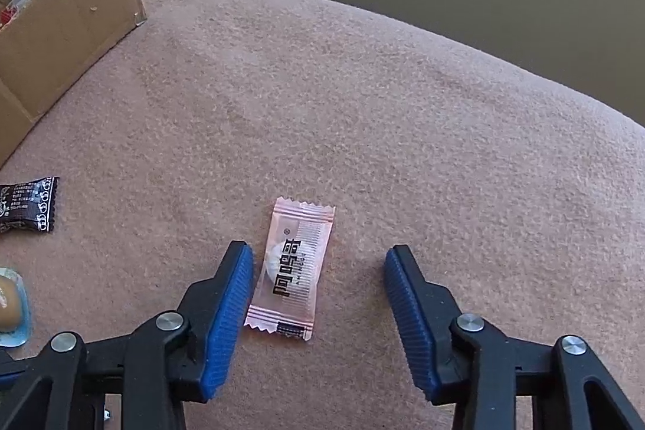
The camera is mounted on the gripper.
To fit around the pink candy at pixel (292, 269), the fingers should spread 20 mm.
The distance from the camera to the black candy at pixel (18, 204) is 127 mm.
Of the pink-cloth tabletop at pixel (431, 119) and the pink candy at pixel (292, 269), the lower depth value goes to the pink candy.
